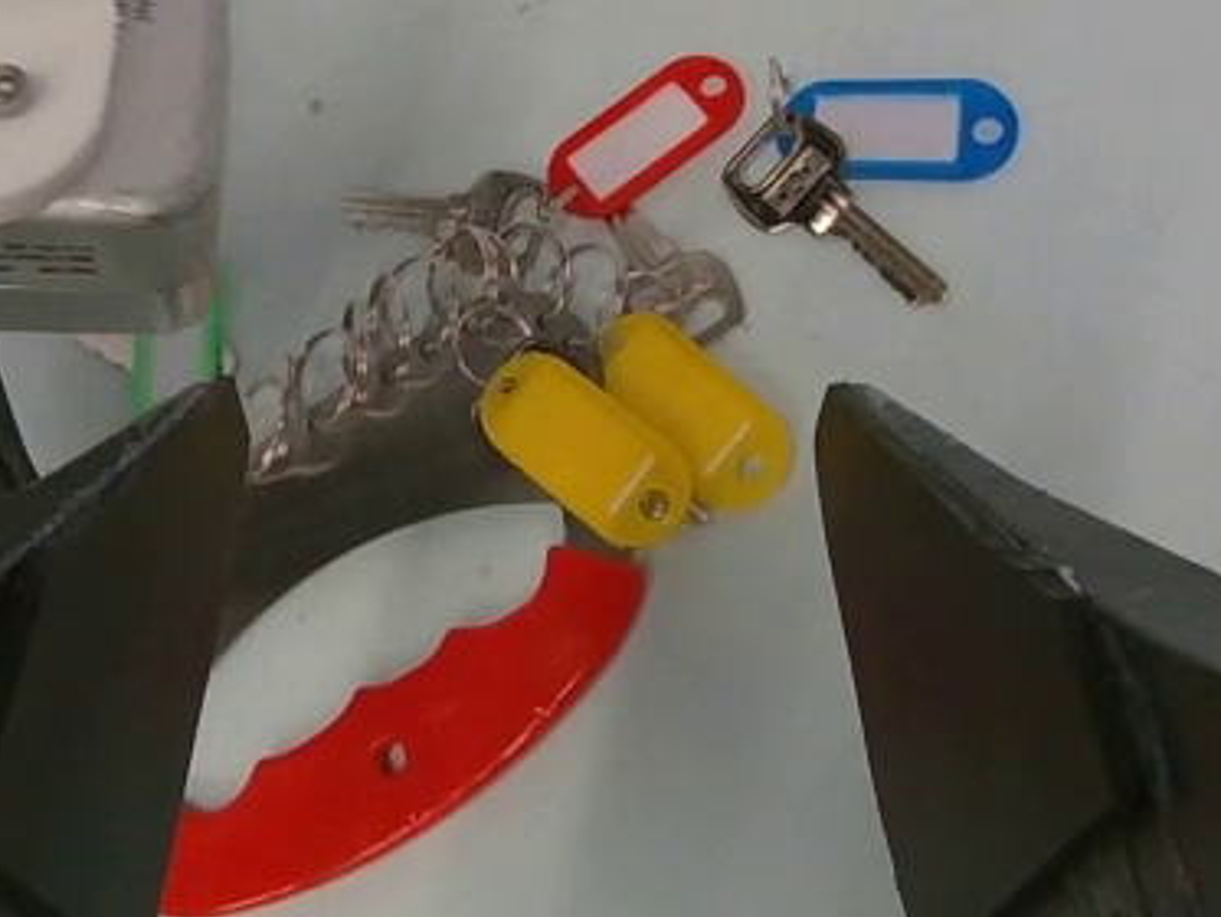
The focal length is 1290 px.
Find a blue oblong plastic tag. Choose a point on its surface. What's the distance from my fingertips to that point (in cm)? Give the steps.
Where the fingertips would meet: at (528, 417), depth ≈ 14.9 cm
Blue oblong plastic tag: at (911, 129), depth ≈ 26.3 cm
Forward = object depth - fingertip depth = 26.3 - 14.9 = 11.4 cm
Right of the fingertips ≈ 7.8 cm
Down from the fingertips ≈ -4.6 cm
Straight-line distance = sqrt(forward^2 + right^2 + down^2) = sqrt(11.4^2 + 7.8^2 + (-4.6)^2) = 14.6 cm
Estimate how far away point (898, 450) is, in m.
0.12
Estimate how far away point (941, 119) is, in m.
0.26
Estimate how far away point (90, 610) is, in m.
0.10
